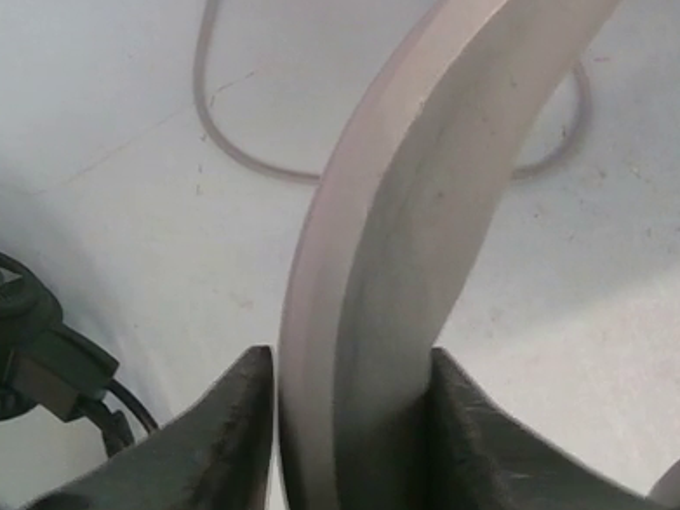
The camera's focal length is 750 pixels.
- What's the depth of the point at column 545, row 293 in this frame, in centimeters?
- 36.0 centimeters
- Say the depth of the point at column 73, row 82. Answer in centimeters.
- 40.2 centimeters
- distance from camera to the point at column 413, row 16, in centimeters?
- 36.9 centimeters
- Taking depth into account, what's the distance between the point at column 508, row 455 and the point at column 413, row 16, in centimeters?
- 31.3 centimeters
